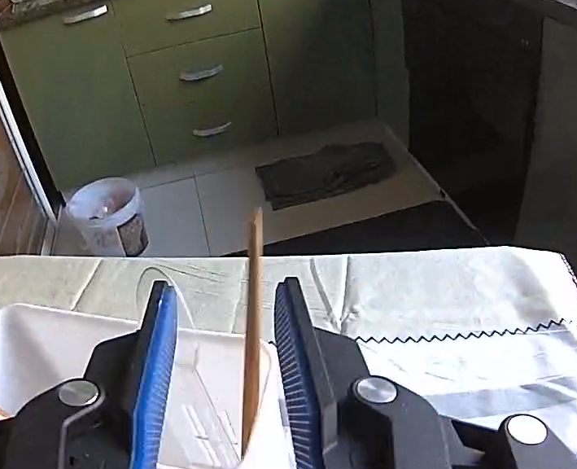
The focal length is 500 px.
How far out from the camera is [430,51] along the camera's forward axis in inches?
51.45

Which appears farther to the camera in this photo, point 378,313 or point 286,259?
point 286,259

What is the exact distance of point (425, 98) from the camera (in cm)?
144.3

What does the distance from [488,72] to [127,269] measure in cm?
95.5

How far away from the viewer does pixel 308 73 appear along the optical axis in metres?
1.72

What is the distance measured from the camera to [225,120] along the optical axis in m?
1.75

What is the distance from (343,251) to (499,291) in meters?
1.08

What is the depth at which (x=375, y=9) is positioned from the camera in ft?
5.15

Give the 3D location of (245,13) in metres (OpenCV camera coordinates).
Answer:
(-0.129, -0.716, 1.520)

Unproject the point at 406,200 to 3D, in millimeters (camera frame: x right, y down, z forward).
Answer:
(389, -105, 1621)

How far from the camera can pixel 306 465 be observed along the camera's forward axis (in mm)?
77

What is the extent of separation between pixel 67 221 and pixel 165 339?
5.974 ft

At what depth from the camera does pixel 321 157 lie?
1841 mm

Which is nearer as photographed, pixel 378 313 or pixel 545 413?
pixel 545 413

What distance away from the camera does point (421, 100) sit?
1.47 m

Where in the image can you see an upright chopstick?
[251,333]

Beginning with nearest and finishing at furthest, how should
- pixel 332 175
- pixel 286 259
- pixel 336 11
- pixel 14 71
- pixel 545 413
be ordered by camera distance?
pixel 545 413 < pixel 286 259 < pixel 14 71 < pixel 336 11 < pixel 332 175

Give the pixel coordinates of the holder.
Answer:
(209, 422)

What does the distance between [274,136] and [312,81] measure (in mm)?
251
